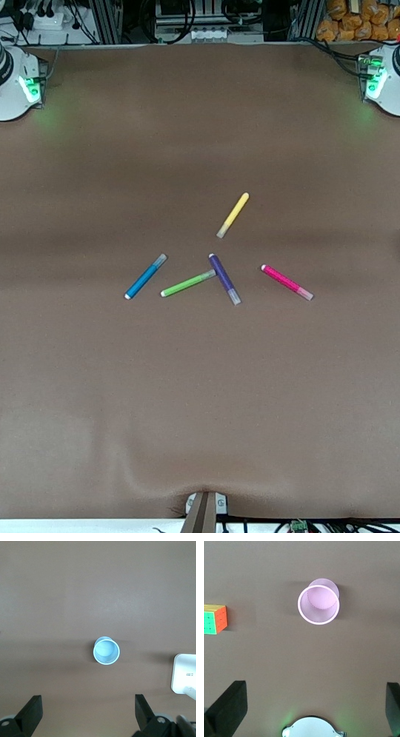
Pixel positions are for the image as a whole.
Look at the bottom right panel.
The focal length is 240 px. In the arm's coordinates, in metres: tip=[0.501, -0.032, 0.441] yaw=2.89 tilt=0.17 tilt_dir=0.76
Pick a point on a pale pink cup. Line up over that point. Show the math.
Pale pink cup: pixel (300, 606)
Spot straight below the gripper: (343, 592)
Error right in the image ≈ -0.088 m
Error up in the image ≈ -0.014 m
Image right, in the arm's axes = (cos(yaw), sin(yaw)) = (cos(2.89), sin(2.89)) = (-0.969, 0.249)
Image up, in the arm's axes = (-sin(yaw), cos(yaw)) = (-0.249, -0.969)
Move = error right × image right + error up × image up = -0.088 × (-0.969, 0.249) + (-0.014) × (-0.249, -0.969) = (0.089, -0.008) m
Target = tip + move = (0.501, -0.032) + (0.089, -0.008) = (0.590, -0.040) m
Distance to move = √(0.089² + (-0.008)²) = 0.089 m
Already lined up (within 0.02 m)? 0.089 ≥ 0.02, so no
